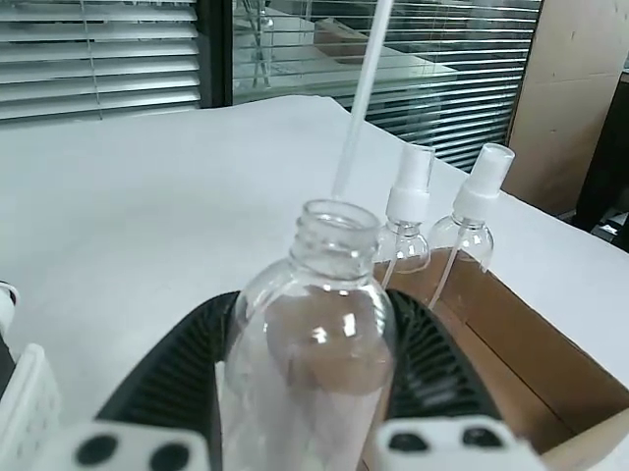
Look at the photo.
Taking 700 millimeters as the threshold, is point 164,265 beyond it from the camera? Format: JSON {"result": false}
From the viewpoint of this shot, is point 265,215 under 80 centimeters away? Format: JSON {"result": true}
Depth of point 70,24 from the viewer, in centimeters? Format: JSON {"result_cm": 55.6}
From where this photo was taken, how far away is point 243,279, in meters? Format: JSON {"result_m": 0.377}
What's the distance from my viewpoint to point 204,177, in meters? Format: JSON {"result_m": 0.523}
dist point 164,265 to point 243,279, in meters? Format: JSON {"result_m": 0.070}
